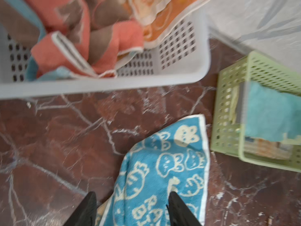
In this camera frame, the fingers aim at the bunched coral towel at (107, 47) once they move up.
Counting only the direction the gripper points, the bunched coral towel at (107, 47) is ahead of the jaw tips by 7 in.
